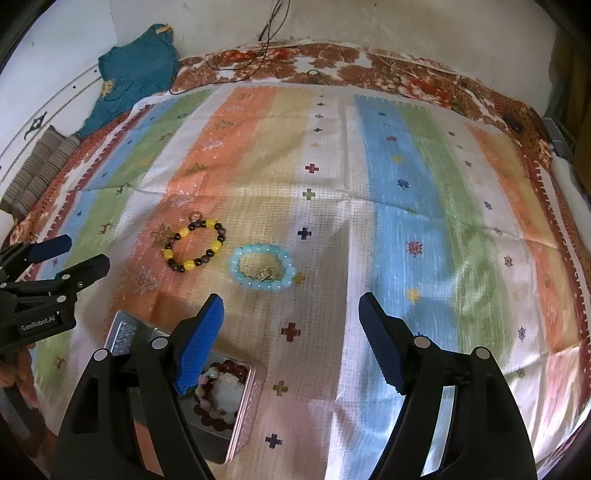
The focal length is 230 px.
how far is the surface at x=253, y=260 from the metal tin at x=242, y=424 in real life
Measure in inches. Tell me briefly.
Roughly 7 inches in a straight line.
For the log: distance between the surface at x=191, y=396 and the surface at x=385, y=399? Measure in inches. Tell me briefly.
Somewhere around 8 inches.
Which object, the metal tin at x=242, y=424 or the surface at x=385, y=399, has more distance to the camera? Tell me briefly.
That's the surface at x=385, y=399.
